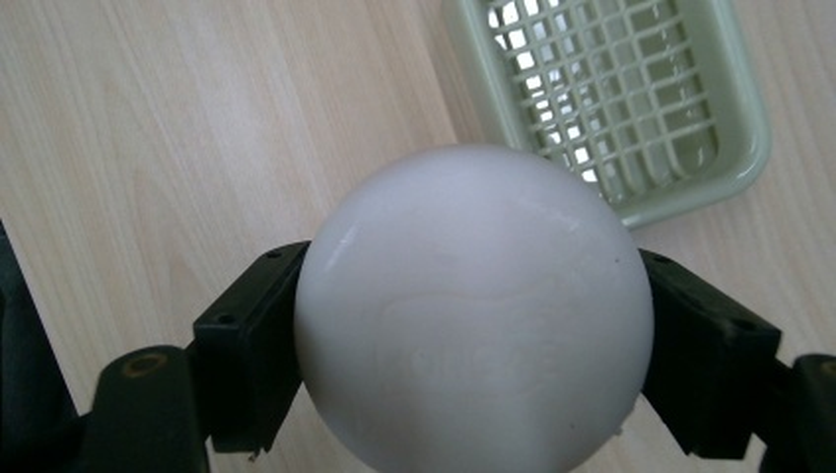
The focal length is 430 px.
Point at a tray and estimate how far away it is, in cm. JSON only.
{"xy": [633, 109], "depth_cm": 16.1}
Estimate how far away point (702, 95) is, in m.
0.155
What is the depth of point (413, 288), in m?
0.067
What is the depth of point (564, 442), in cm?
6.9
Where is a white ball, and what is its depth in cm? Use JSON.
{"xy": [474, 318], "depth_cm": 6.6}
